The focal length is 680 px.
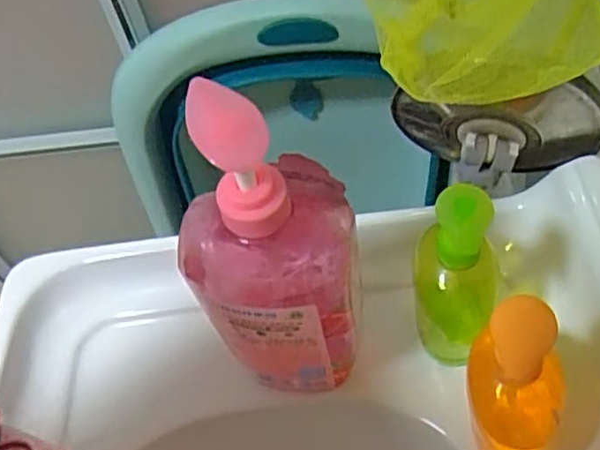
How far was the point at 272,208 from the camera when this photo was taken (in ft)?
1.11

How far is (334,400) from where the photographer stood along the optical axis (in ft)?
1.69

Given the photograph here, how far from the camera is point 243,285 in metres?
0.42

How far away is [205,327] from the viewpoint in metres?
0.55

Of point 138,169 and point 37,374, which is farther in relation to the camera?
point 138,169

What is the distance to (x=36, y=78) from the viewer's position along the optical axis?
0.91m

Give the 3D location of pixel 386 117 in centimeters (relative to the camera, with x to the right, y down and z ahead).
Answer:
(11.9, -14.6, 92.0)

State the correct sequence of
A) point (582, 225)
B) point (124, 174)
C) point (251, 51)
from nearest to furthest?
point (582, 225)
point (251, 51)
point (124, 174)

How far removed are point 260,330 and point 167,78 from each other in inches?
19.19

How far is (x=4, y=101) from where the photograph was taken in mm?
942

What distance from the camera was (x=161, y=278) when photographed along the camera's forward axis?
557 mm

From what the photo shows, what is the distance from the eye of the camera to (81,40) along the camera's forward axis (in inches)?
33.16

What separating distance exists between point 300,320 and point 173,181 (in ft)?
2.07

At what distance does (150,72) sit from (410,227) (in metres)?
0.42

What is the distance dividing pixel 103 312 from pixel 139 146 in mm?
429

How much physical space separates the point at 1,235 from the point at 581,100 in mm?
947

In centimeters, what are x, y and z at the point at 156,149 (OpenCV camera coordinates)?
(-19.3, -10.2, 93.8)

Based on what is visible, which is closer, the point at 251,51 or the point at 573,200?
the point at 573,200

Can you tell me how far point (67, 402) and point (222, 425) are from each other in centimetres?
13.0

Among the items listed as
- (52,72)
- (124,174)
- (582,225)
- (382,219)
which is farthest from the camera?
(124,174)

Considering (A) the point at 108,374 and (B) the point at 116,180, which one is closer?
(A) the point at 108,374

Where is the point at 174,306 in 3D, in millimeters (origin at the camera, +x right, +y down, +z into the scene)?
(-101, 66, 560)

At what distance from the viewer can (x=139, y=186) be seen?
1012mm
